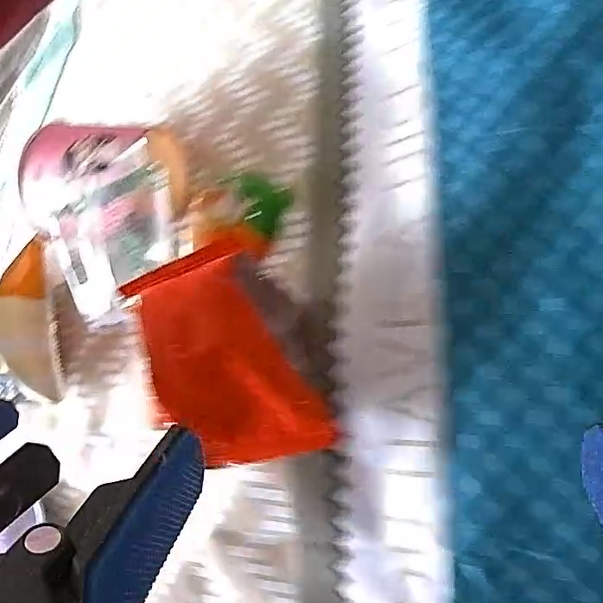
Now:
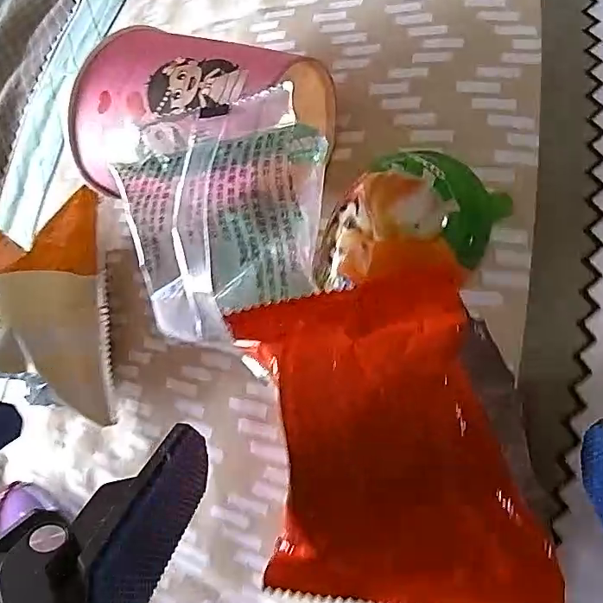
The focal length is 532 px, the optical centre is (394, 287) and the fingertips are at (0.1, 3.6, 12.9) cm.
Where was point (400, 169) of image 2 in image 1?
[217, 186]
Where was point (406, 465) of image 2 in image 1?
[225, 369]
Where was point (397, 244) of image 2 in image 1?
[214, 230]
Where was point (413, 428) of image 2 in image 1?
[227, 344]
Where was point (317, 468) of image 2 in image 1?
[171, 381]
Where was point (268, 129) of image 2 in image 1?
[132, 171]
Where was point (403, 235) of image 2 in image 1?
[218, 224]
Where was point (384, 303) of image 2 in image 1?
[194, 259]
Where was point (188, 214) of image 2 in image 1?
[91, 233]
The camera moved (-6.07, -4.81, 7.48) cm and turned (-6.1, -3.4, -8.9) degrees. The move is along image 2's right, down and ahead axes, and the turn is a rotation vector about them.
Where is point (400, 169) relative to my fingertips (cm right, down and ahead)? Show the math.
In image 1: (217, 186)
Lens distortion: too large to triangulate
Depth by eye ≈ 15.5 cm
Right of the camera = (x - centre x) · depth / focal length = (400 - 394) · 15.5 / 532 = 0.2 cm
Down from the camera = (y - centre y) · depth / focal length = (169 - 287) · 15.5 / 532 = -3.4 cm
Offset = (right, down, depth) - fingertips = (0.2, -3.4, 15.5) - (0.1, 3.6, 12.9) = (0.1, -7.0, 2.6) cm
Between the fingers? no
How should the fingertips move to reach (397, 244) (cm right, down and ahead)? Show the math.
In image 1: (214, 230)
Lens distortion: too large to triangulate
Depth by eye ≈ 15.2 cm
Right of the camera = (x - centre x) · depth / focal length = (397 - 394) · 15.2 / 532 = 0.1 cm
Down from the camera = (y - centre y) · depth / focal length = (244 - 287) · 15.2 / 532 = -1.2 cm
Offset = (right, down, depth) - fingertips = (0.1, -1.2, 15.2) - (0.1, 3.6, 12.9) = (0.0, -4.8, 2.3) cm
Between the fingers? no
